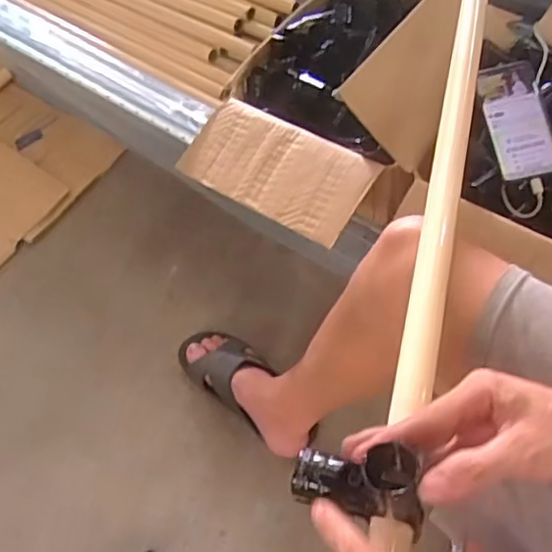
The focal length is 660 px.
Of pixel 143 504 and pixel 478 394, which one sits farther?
pixel 143 504

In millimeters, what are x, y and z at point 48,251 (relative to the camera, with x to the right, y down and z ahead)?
(-402, -46, 1186)

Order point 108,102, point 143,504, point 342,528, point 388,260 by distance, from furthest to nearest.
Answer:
point 108,102 > point 143,504 > point 388,260 > point 342,528

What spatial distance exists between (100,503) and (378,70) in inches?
27.48

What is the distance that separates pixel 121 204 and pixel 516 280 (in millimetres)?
853

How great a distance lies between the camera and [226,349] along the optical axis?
0.99 meters

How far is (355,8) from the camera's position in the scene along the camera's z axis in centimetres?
98.2

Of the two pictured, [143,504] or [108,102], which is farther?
[108,102]

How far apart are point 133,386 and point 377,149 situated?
0.53 meters

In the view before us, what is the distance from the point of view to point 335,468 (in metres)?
0.43

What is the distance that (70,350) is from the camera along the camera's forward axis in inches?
42.63

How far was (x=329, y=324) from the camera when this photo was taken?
2.233ft

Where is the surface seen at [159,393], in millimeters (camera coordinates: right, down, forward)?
(-180, 182, 1036)

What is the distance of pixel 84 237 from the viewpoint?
1189 mm

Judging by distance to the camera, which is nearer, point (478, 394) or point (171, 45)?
point (478, 394)

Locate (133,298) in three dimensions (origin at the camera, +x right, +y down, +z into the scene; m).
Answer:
(-0.241, 0.036, 1.137)

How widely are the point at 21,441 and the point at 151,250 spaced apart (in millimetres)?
375

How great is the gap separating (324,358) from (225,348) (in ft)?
1.02

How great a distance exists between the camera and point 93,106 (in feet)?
3.89

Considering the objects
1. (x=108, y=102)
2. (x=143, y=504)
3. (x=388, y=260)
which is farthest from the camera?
(x=108, y=102)

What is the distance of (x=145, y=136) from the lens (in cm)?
113.2

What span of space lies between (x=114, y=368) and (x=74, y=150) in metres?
0.46

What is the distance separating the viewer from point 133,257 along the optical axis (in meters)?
1.17
